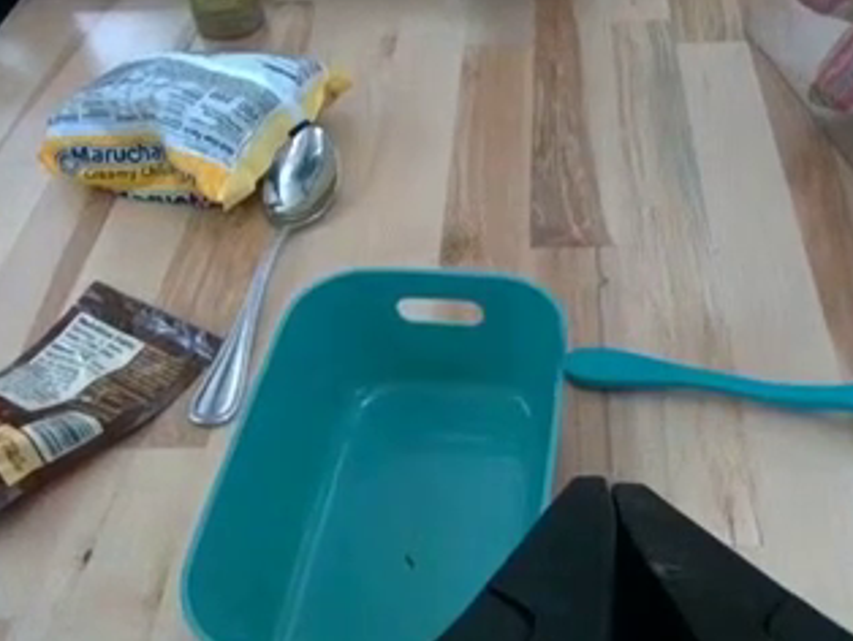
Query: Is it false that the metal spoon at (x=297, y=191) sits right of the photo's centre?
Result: yes
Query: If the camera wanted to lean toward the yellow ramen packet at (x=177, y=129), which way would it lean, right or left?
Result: left
